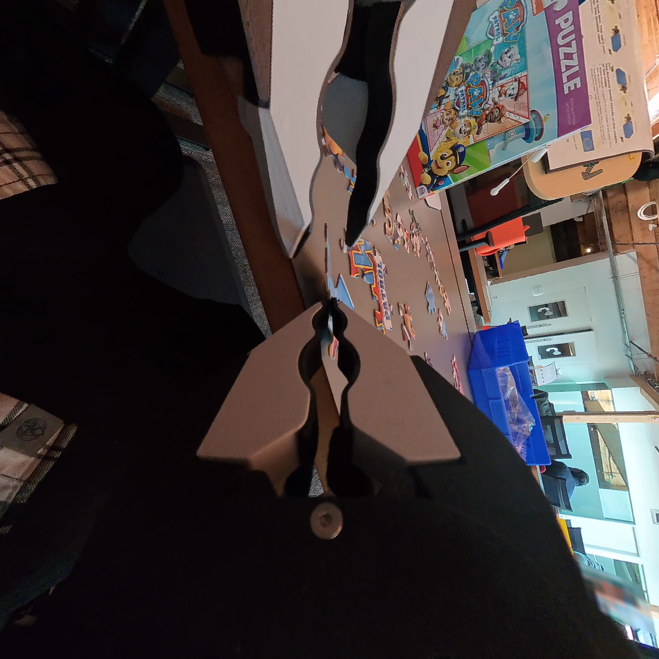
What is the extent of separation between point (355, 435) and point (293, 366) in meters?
0.030

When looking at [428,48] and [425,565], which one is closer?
[425,565]

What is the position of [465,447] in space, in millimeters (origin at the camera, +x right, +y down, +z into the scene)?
(33, 28, 66)

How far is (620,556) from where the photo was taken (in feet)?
15.981

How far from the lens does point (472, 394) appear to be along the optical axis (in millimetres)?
549

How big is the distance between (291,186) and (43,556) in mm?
226

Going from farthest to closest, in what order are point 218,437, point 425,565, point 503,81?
point 503,81 → point 218,437 → point 425,565

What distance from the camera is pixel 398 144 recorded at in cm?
12.5

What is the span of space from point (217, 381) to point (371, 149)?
11.8cm

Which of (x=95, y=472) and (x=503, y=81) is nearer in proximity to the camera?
(x=95, y=472)

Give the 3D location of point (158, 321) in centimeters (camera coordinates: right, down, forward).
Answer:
(-13.0, -0.6, 21.0)

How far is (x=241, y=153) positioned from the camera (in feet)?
0.490

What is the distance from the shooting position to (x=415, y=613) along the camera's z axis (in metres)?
0.040

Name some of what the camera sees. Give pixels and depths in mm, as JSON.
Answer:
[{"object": "blue bin", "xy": [506, 392], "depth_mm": 558}, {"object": "puzzle box lid", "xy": [499, 107], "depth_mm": 365}]

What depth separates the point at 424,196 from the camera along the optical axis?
0.451m

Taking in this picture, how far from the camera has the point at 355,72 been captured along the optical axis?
0.123 m

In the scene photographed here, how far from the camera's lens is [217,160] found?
0.159m

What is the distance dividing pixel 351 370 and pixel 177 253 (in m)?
0.880
